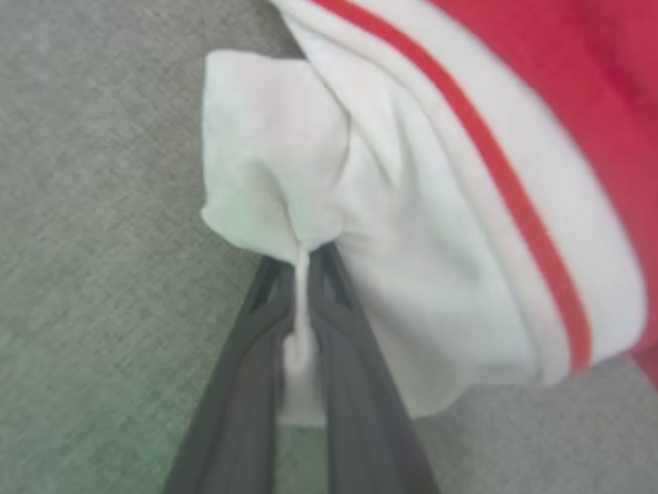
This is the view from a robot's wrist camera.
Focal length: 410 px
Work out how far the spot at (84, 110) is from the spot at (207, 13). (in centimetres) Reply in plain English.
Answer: Best guess: 4 centimeters.
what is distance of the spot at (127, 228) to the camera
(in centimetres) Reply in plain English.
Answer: Roughly 10 centimeters from the viewpoint.
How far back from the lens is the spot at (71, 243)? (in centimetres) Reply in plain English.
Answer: Maybe 10 centimeters.
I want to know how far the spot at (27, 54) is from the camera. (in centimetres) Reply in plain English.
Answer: Around 10 centimeters.
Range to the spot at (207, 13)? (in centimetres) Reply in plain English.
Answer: The depth is 10 centimeters.
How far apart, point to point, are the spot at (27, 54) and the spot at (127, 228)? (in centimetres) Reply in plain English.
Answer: Roughly 5 centimeters in a straight line.
